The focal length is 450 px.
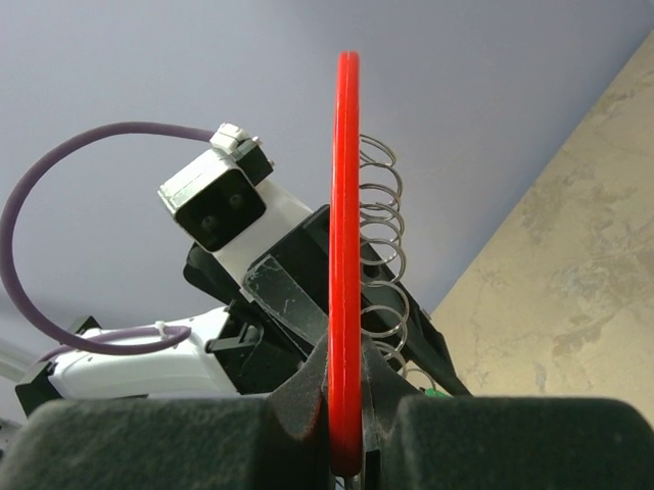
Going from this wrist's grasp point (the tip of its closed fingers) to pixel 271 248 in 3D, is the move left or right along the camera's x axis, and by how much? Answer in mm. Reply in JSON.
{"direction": "left", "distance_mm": 35}

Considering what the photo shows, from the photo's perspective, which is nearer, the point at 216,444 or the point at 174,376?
the point at 216,444

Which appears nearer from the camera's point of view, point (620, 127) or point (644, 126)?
point (644, 126)

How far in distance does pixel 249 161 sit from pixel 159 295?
59.2 cm

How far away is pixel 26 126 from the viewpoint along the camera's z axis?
27.13 inches

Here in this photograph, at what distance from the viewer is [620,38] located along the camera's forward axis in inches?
25.22

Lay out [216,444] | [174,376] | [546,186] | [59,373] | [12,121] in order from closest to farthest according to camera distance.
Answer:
[216,444], [174,376], [59,373], [546,186], [12,121]

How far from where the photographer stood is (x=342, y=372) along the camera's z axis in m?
0.084

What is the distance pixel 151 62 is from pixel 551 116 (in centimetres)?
61.1

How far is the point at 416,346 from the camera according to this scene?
7.67 inches

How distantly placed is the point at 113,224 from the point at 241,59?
327 millimetres

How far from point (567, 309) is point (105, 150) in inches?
26.41

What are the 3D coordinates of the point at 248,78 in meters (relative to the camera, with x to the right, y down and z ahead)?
(-0.116, -0.248, 0.668)

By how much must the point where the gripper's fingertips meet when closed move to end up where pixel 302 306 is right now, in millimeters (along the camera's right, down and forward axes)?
(-18, -7, 76)

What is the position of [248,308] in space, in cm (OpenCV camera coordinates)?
(-5.8, 4.8, 33.5)

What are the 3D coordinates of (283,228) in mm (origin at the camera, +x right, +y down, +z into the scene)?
(-24, -9, 254)

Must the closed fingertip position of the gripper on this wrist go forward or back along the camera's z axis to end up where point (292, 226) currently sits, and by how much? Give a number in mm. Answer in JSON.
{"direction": "forward", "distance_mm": 108}

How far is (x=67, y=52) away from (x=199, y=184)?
22.93 inches

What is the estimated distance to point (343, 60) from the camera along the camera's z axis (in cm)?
12.2

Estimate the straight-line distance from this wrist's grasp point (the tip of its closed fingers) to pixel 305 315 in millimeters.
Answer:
77

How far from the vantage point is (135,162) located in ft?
2.271

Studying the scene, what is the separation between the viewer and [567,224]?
552mm

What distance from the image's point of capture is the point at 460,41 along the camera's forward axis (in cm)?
64.8

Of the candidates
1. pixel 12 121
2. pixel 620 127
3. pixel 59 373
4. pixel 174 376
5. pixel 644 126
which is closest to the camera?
pixel 174 376

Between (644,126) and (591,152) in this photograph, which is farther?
(591,152)

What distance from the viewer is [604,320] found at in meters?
0.420

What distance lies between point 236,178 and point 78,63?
0.578m
